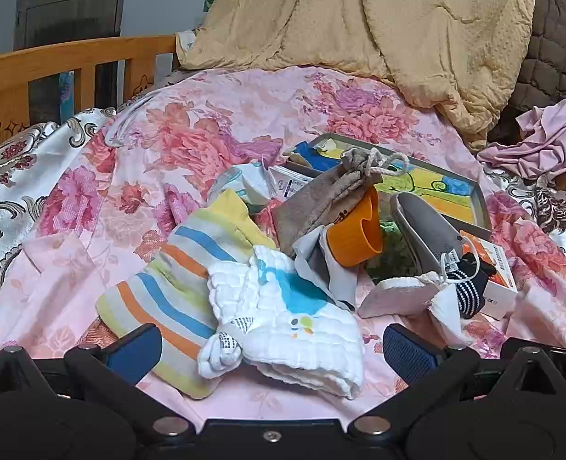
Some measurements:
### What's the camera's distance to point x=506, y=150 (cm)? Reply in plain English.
Along the camera's viewing axis, point x=506, y=150 is 75.6 centimeters out.

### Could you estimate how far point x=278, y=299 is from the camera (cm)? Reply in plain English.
The z-distance from the camera to point x=278, y=299 is 25.6 centimeters.

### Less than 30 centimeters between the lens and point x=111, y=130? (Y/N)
N

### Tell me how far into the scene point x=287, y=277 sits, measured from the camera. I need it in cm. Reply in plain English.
From the viewpoint of this photo, point x=287, y=277 is 27.7 centimeters away.

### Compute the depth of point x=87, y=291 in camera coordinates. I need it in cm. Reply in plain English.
In camera coordinates, point x=87, y=291 has a depth of 24.4 centimeters.

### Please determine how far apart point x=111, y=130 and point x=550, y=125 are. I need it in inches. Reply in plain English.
distance from point x=111, y=130 to point x=550, y=125 is roughly 38.0 inches

